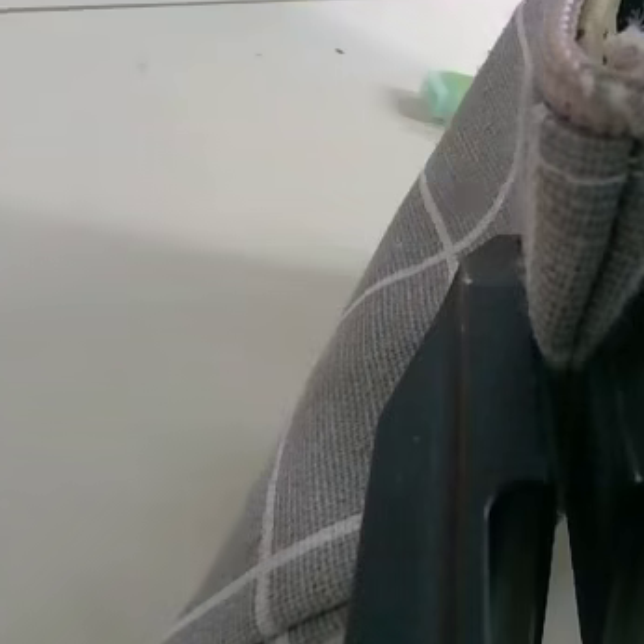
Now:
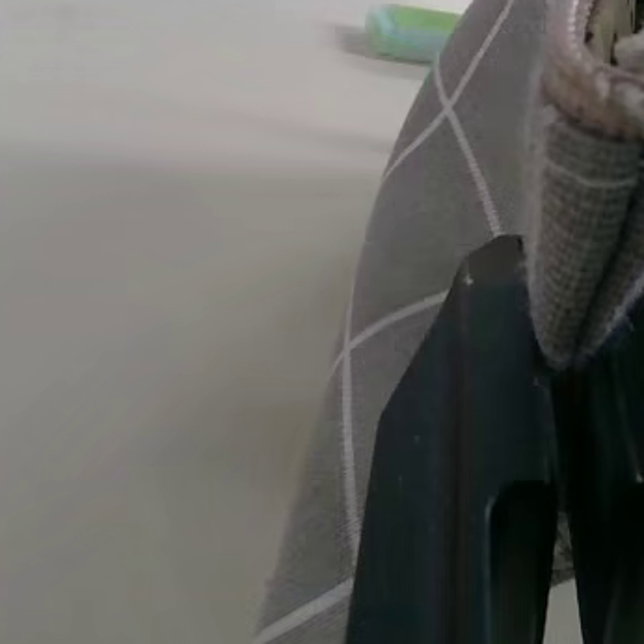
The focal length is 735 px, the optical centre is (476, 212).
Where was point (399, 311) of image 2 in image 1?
hidden
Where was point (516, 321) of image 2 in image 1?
on the gripper
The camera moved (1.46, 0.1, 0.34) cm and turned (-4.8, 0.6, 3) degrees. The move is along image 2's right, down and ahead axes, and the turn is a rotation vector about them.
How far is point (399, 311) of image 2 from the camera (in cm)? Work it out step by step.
Match in image 1: hidden, so can't triangulate
Depth by eye ≈ 11.4 cm
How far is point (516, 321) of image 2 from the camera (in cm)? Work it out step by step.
Match in image 1: it moves with the camera, so can't triangulate
Depth by eye ≈ 6.8 cm
